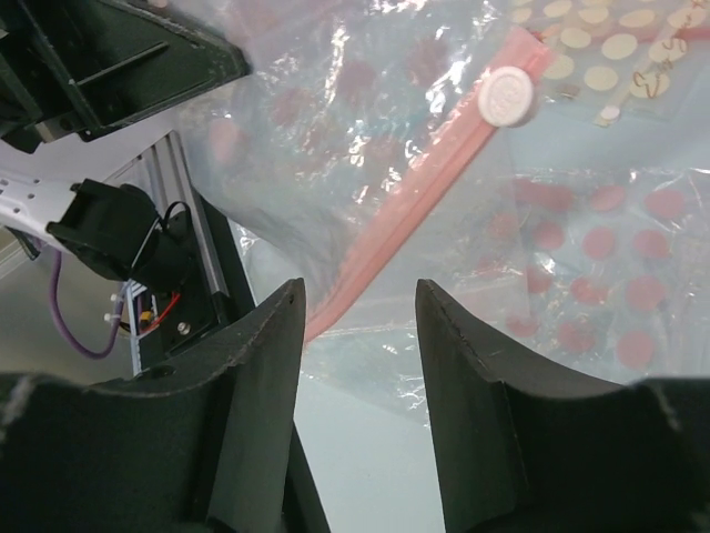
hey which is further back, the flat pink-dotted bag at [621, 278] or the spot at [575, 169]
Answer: The spot at [575, 169], I'd say.
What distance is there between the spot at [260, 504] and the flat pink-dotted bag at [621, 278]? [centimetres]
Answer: It comes to 33.4 cm.
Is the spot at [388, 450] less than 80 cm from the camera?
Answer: Yes
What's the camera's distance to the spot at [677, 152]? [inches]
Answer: Roughly 14.5 in.
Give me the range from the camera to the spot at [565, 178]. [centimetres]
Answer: Somewhere near 40.3 cm.
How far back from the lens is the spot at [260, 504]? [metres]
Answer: It's 0.089 m away.
